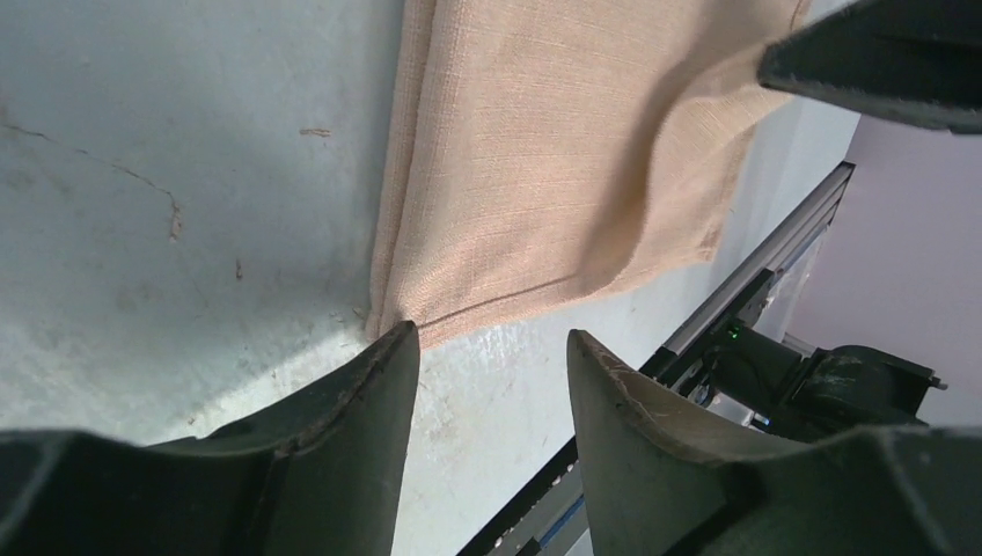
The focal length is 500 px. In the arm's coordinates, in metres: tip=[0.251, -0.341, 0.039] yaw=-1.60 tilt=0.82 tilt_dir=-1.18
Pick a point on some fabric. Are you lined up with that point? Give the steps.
Fabric: pixel (581, 104)
Spot straight below the gripper: (428, 299)
Error right in the image ≈ 0.071 m
Error up in the image ≈ 0.052 m
Image right, in the arm's axes = (cos(yaw), sin(yaw)) = (cos(-1.60), sin(-1.60)) = (-0.029, -1.000)
Image up, in the arm's axes = (-sin(yaw), cos(yaw)) = (1.000, -0.029)
Move = error right × image right + error up × image up = 0.071 × (-0.029, -1.000) + 0.052 × (1.000, -0.029) = (0.050, -0.073) m
Target = tip + move = (0.251, -0.341) + (0.050, -0.073) = (0.301, -0.414) m
Distance to move = √(0.050² + (-0.073)²) = 0.088 m
Lined up (within 0.02 m)? 0.088 ≥ 0.02, so no
